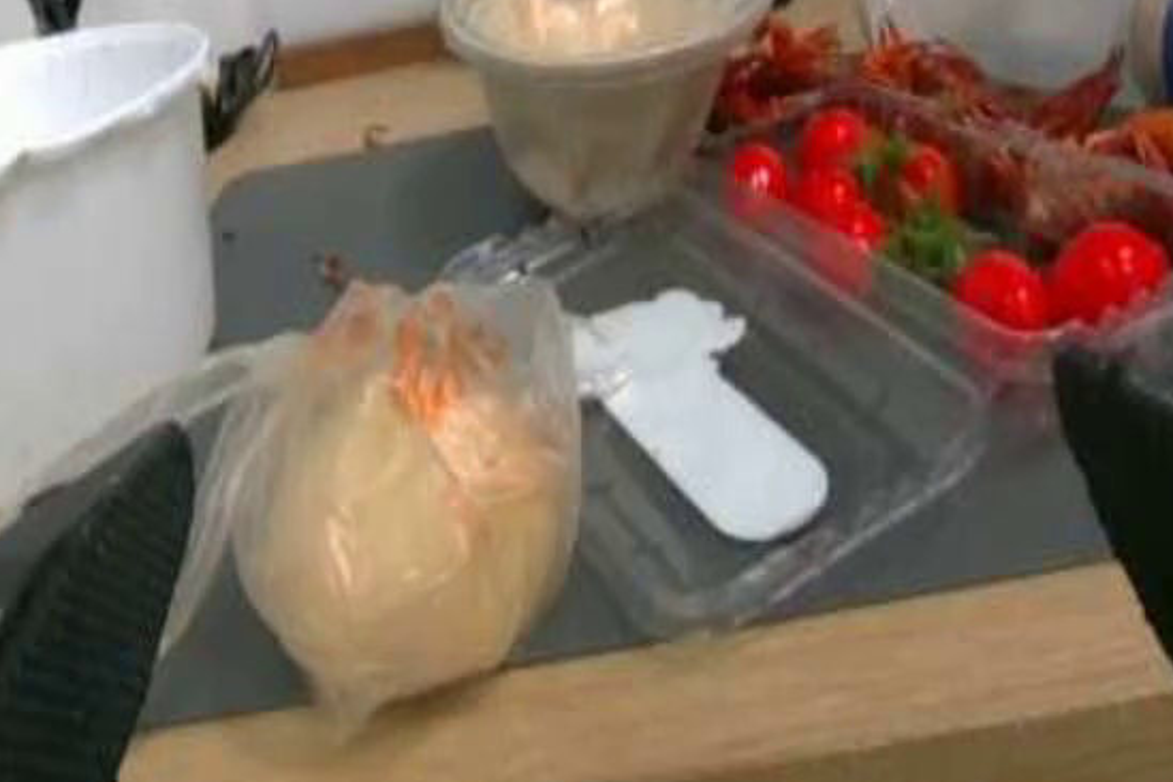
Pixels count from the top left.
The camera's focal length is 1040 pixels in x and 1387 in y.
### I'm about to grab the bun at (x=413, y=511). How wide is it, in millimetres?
84 millimetres

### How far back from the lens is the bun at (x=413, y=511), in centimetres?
23.2 centimetres

